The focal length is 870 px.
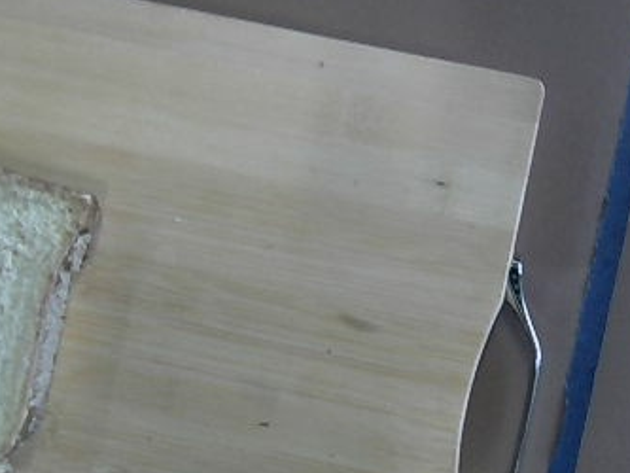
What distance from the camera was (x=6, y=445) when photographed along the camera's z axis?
341 mm

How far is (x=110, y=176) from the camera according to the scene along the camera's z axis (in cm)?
33.7

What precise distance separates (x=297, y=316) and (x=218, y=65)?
0.098m

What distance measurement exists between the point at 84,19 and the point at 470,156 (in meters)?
0.154

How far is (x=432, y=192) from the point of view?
31.7 cm

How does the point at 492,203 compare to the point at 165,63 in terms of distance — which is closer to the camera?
the point at 492,203

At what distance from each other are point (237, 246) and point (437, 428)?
0.326 feet

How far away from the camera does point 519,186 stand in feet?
1.026

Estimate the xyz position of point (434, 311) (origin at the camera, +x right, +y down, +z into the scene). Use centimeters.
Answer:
(4.3, 2.7, 31.6)

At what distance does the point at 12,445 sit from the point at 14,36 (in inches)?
6.04

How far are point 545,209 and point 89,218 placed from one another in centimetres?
16.9

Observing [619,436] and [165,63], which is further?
[165,63]

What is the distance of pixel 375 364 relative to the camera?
1.046 feet

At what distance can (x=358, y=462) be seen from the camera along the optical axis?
0.319 metres

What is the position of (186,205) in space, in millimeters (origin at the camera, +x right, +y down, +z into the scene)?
(-47, -12, 332)

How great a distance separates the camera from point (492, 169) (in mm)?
314

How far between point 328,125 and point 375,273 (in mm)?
57

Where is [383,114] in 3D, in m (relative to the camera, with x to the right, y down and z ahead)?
(0.025, -0.045, 0.321)

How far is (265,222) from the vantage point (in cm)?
32.7

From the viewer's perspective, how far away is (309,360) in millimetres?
323
